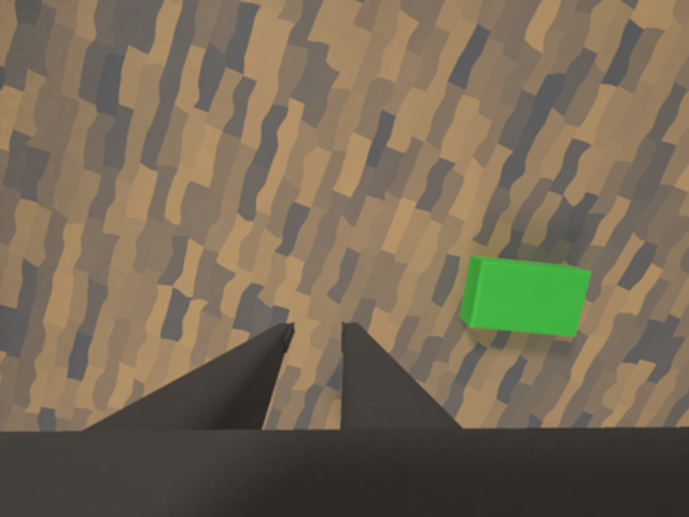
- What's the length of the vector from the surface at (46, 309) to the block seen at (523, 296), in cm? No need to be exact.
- My estimate is 24 cm.
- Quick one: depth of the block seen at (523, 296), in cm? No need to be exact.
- I'd say 15 cm.
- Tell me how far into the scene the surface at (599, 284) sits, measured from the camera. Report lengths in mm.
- I'd say 166 mm.
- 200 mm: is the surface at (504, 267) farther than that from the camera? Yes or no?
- No
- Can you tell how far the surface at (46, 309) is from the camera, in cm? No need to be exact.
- The surface at (46, 309) sits about 16 cm away.
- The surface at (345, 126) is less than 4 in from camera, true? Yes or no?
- No
